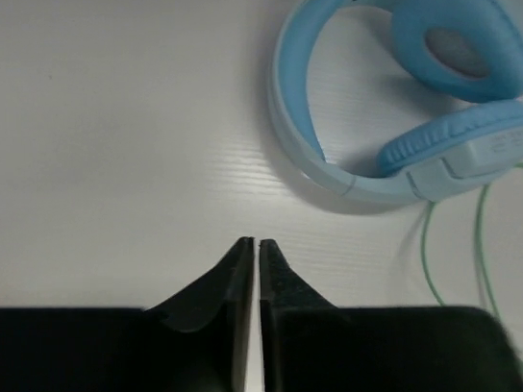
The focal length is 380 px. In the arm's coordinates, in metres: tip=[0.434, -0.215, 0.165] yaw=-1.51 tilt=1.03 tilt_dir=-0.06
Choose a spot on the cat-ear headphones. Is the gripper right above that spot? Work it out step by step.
Cat-ear headphones: at (466, 36)
Going straight down, the gripper lands at: (224, 249)
Gap right in the picture ≈ 0.163 m
Gap up in the picture ≈ 0.149 m
Picture right, in the arm's axes = (cos(yaw), sin(yaw)) = (cos(-1.51), sin(-1.51)) = (0.061, -0.998)
Picture up, in the arm's axes = (-sin(yaw), cos(yaw)) = (0.998, 0.061)
Move = gap right * picture right + gap up * picture up = 0.163 * (0.061, -0.998) + 0.149 * (0.998, 0.061) = (0.159, -0.154) m
Target = tip + move = (0.434, -0.215) + (0.159, -0.154) = (0.593, -0.369) m
Length of the move = sqrt(0.159^2 + (-0.154)^2) = 0.221 m
Lined up (within 0.02 m)? 0.221 >= 0.02, so no
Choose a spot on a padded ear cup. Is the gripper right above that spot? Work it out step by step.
Padded ear cup: at (428, 140)
Going straight down, the gripper lands at: (224, 249)
Gap right in the picture ≈ 0.126 m
Gap up in the picture ≈ 0.069 m
Picture right, in the arm's axes = (cos(yaw), sin(yaw)) = (cos(-1.51), sin(-1.51)) = (0.061, -0.998)
Picture up, in the arm's axes = (-sin(yaw), cos(yaw)) = (0.998, 0.061)
Move = gap right * picture right + gap up * picture up = 0.126 * (0.061, -0.998) + 0.069 * (0.998, 0.061) = (0.077, -0.122) m
Target = tip + move = (0.434, -0.215) + (0.077, -0.122) = (0.511, -0.337) m
Length of the move = sqrt(0.077^2 + (-0.122)^2) = 0.144 m
Lined up (within 0.02 m)? 0.144 >= 0.02, so no
